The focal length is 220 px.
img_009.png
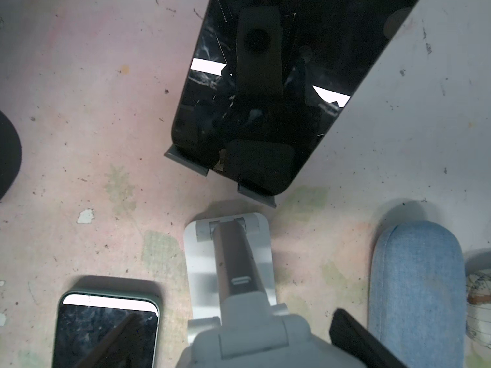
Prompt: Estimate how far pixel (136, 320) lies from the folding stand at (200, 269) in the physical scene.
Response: 0.079 m.

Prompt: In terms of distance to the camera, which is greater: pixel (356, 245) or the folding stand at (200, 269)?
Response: Pixel (356, 245).

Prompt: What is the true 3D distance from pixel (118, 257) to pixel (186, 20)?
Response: 0.176 m.

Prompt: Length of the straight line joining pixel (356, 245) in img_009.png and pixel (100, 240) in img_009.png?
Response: 0.208 m.

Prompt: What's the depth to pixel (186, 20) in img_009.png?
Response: 0.170 m.

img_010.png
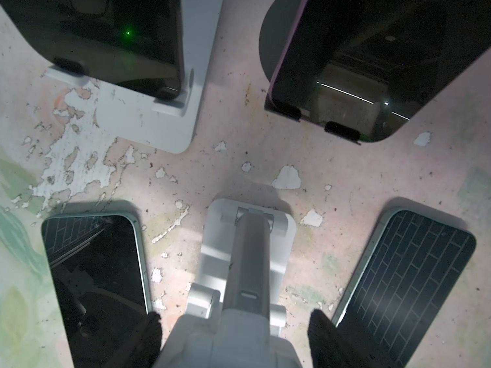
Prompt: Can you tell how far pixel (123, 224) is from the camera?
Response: 0.157 m.

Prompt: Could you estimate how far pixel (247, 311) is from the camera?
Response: 0.078 m.

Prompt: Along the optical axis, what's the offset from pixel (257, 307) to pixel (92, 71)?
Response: 0.022 m.

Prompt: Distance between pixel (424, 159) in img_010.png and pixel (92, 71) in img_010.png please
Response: 0.217 m.

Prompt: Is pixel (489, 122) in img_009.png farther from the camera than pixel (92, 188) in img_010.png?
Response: Yep.

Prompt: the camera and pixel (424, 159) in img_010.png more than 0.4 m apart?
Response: Nope.

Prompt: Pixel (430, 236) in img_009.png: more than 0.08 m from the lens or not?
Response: Yep.

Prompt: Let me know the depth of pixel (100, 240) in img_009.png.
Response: 0.158 m.

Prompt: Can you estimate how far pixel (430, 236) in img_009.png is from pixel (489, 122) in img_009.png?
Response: 0.130 m.

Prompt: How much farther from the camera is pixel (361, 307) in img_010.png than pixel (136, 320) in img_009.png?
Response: 0.092 m.

